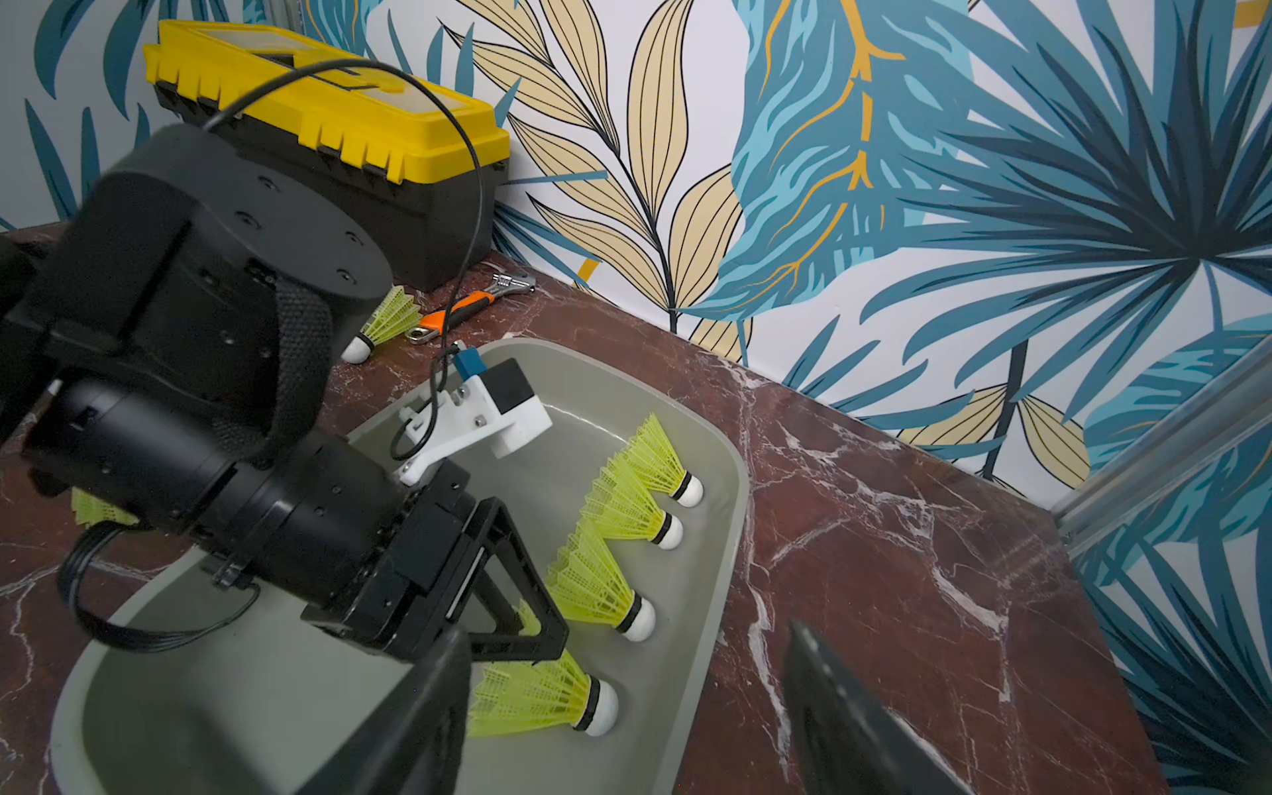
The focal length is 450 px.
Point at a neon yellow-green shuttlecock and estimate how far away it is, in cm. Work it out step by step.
Pixel: (625, 515)
Opposite edges: (604, 537), (650, 496)
Size in pixels = sqrt((650 - 604)**2 + (537 - 496)**2) = 62 px
True size ~ 4.5 cm
Distance = focal length * true size / size in pixels = 450 * 4.5 / 62 = 32.7 cm
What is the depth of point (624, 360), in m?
0.541
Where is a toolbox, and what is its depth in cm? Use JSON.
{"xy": [351, 130], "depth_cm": 44.0}
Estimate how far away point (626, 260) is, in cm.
62.7
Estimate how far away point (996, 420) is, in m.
0.537
